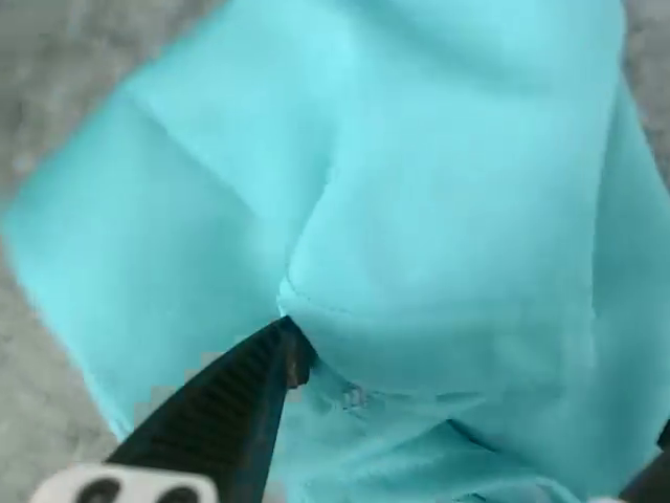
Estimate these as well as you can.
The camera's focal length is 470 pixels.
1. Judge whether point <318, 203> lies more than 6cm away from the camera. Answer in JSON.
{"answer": true}
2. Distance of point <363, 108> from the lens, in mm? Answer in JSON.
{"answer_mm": 118}
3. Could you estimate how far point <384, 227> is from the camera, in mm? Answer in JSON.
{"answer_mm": 126}
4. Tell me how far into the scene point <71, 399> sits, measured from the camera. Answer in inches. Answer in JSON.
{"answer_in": 6.8}
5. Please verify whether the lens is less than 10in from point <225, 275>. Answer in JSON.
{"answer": true}
